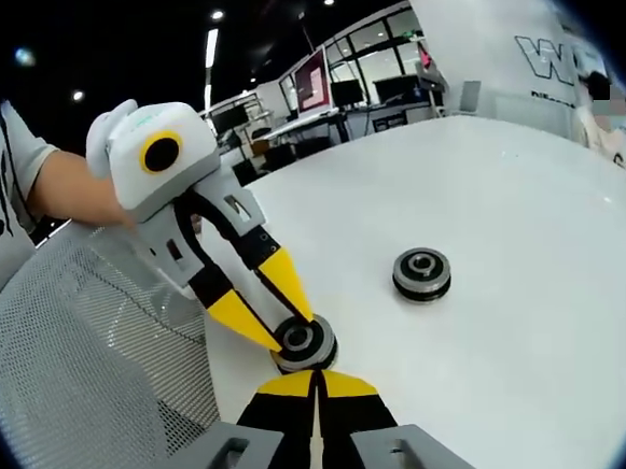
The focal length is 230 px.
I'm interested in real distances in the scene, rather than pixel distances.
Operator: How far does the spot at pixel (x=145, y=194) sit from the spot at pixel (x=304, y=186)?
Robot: about 30.6cm
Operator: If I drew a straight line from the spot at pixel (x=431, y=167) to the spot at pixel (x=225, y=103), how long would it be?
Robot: about 470.0cm
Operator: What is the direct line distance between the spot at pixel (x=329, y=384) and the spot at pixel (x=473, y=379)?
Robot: about 8.2cm
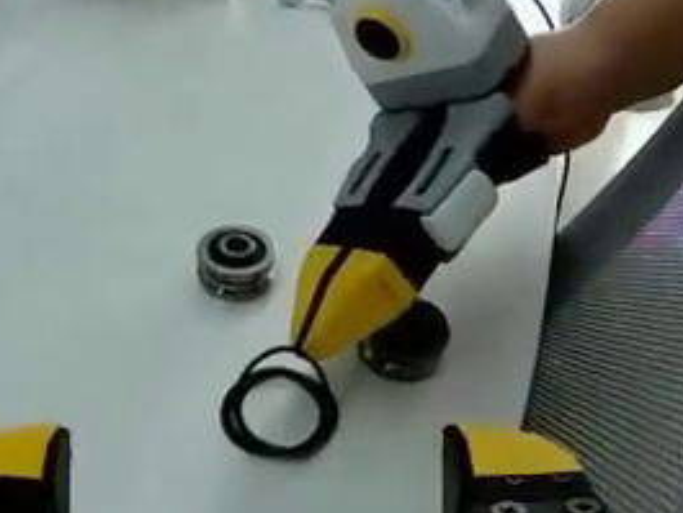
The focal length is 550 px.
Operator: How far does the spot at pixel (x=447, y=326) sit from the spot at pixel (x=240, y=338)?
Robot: about 10.0cm
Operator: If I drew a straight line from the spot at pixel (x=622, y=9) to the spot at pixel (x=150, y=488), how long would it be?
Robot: about 32.3cm
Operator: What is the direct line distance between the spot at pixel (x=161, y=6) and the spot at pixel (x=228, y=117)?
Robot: about 40.7cm
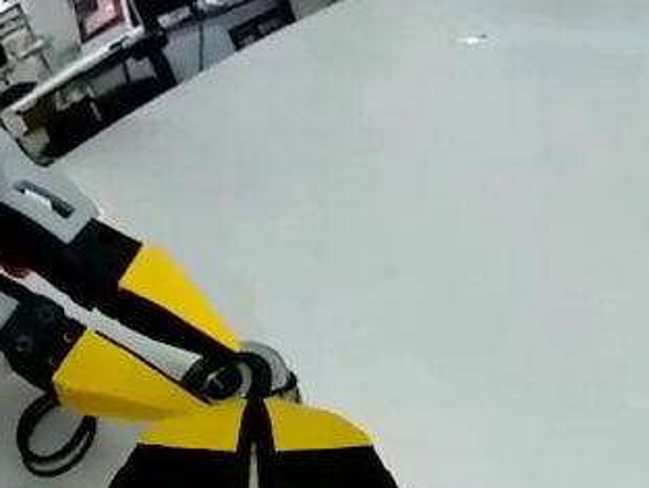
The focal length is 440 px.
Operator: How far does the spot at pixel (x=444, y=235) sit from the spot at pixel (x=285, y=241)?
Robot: about 7.9cm
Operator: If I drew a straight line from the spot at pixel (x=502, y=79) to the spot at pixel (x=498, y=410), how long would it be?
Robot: about 24.5cm
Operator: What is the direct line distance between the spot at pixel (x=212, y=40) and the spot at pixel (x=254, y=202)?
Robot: about 190.4cm
